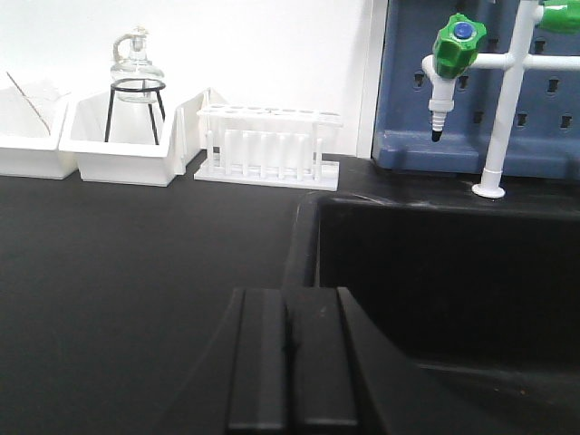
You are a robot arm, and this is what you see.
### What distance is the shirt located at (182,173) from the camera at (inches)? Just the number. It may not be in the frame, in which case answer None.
None

